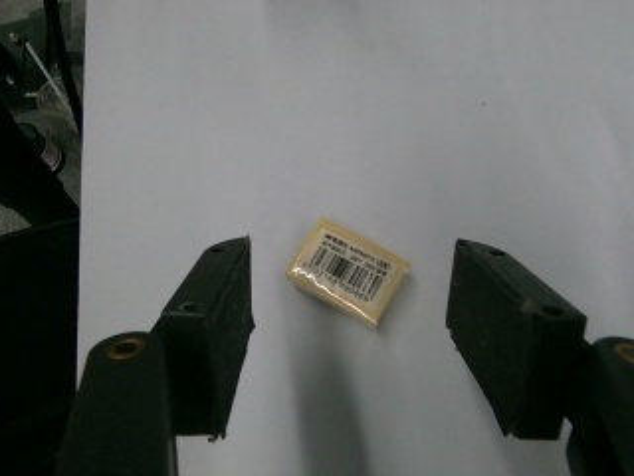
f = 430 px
Estimate, in the real 3D scene, the distance from the eraser seen at (x=349, y=270) to point (x=484, y=205). I need it in millimetres. Number only.
Answer: 55
What's the distance to the eraser seen at (x=349, y=270) from the camera position? I need it in millimetres. Number only.
Answer: 133
Estimate the camera's range to point (x=323, y=48). I need it in millimetres. Number only.
Answer: 181
what's the gap in depth from point (x=520, y=367) to point (x=36, y=205)
I need it in millimetres. Number only.
Answer: 359
